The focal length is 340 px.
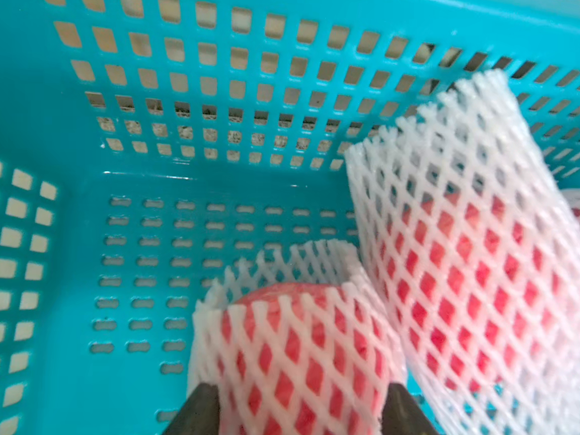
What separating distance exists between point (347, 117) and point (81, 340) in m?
0.149

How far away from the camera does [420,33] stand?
110mm

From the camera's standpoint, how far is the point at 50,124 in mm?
136

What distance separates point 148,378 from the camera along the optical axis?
0.516 feet

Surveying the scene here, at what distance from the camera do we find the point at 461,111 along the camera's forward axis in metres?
0.119

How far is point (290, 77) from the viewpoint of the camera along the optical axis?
0.126 meters

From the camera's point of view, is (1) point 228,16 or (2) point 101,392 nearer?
(1) point 228,16

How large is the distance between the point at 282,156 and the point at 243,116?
0.033 meters

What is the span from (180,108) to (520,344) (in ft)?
0.481

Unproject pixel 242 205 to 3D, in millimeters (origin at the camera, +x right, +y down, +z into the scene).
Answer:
(-25, -6, 182)

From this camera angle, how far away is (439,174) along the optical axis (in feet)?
0.383

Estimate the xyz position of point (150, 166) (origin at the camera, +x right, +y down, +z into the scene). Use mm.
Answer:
(-68, -24, 170)

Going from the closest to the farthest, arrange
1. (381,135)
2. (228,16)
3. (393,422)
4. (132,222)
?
(393,422) → (228,16) → (381,135) → (132,222)

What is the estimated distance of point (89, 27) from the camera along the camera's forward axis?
0.349 feet

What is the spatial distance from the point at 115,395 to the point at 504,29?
0.667 feet

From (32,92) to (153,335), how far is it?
0.105 m

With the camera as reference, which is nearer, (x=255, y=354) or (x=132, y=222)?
(x=255, y=354)

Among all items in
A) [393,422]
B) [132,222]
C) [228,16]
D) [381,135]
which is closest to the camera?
[393,422]

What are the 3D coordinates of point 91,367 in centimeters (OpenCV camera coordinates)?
(-8.7, 6.2, 15.4)

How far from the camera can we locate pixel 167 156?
165mm

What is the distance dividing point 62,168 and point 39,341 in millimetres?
69

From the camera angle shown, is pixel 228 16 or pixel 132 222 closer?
pixel 228 16

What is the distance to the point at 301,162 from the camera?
6.84 inches
